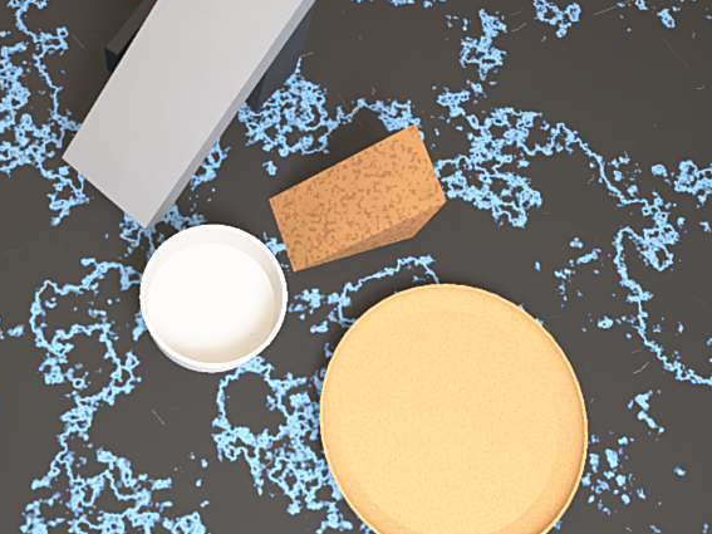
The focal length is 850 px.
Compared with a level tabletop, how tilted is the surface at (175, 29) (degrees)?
around 41 deg

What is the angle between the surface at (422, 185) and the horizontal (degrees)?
around 40 deg

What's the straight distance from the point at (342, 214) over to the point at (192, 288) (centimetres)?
around 11.1 centimetres

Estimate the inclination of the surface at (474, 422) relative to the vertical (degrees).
around 90 deg

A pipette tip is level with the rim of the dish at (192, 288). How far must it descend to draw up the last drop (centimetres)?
around 2.9 centimetres

